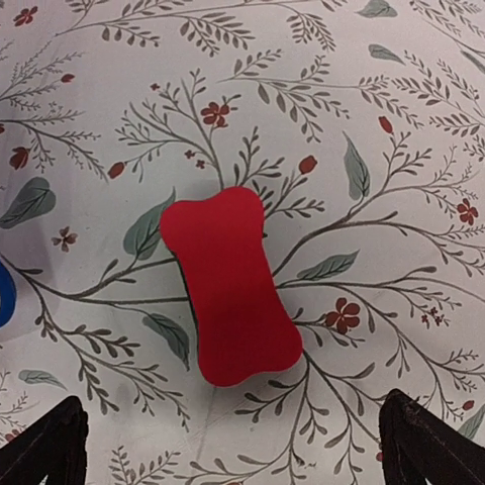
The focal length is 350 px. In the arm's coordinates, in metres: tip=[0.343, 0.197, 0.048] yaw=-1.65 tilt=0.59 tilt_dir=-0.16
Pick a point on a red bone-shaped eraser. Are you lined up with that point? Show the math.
Red bone-shaped eraser: at (229, 297)
Going straight down, the gripper lands at: (227, 382)
Offset right in the picture ~ 0.001 m
Offset up in the picture ~ 0.036 m
Picture right, in the arm's axes = (cos(yaw), sin(yaw)) = (cos(-1.65), sin(-1.65)) = (-0.079, -0.997)
Picture up, in the arm's axes = (-sin(yaw), cos(yaw)) = (0.997, -0.079)
Move = offset right * picture right + offset up * picture up = 0.001 * (-0.079, -0.997) + 0.036 * (0.997, -0.079) = (0.036, -0.004) m
New position = tip + move = (0.343, 0.197) + (0.036, -0.004) = (0.379, 0.193) m
Length of the move = sqrt(0.036**2 + (-0.004)**2) = 0.036 m
Lined up (within 0.02 m)? 0.036 >= 0.02, so no
